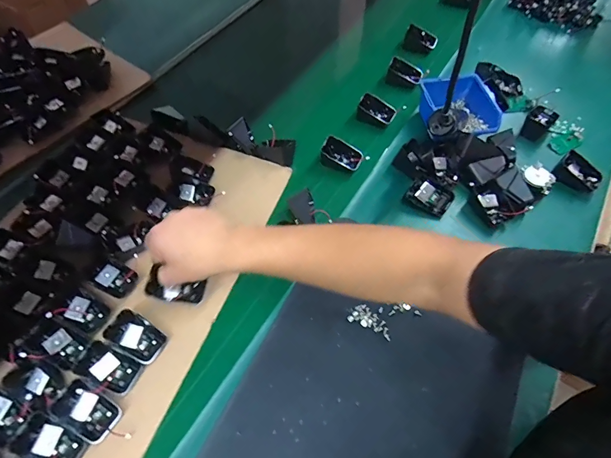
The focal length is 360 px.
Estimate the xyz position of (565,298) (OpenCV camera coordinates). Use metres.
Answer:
(0.165, 0.044, 0.230)

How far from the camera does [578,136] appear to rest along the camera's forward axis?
64.8 centimetres

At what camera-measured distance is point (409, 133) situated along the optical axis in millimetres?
663

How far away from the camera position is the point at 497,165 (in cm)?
58.3

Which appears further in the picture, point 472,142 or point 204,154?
point 204,154

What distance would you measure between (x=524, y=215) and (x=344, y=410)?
398 mm

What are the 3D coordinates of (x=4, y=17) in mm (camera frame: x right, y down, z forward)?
(-1118, -787, 1346)

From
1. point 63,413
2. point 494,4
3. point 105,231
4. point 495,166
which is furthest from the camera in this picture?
point 494,4

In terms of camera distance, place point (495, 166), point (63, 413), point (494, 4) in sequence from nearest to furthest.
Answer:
1. point (63, 413)
2. point (495, 166)
3. point (494, 4)

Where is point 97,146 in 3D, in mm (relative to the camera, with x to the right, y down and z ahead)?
(-368, -146, 641)

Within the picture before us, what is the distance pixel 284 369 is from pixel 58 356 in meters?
0.28

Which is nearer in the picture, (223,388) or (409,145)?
(223,388)

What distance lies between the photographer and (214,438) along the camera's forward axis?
0.41 meters

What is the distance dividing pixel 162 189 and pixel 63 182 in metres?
0.18

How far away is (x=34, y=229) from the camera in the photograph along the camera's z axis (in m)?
0.55

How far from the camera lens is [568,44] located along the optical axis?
775 mm

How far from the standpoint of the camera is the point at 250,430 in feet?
1.36

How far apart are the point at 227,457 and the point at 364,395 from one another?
0.17 m

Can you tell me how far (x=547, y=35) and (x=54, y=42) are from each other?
1.08 metres

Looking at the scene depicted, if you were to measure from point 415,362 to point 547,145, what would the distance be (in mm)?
474

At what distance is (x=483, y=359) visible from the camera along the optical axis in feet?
1.39

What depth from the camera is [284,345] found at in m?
0.46

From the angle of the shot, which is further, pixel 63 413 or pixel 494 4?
pixel 494 4
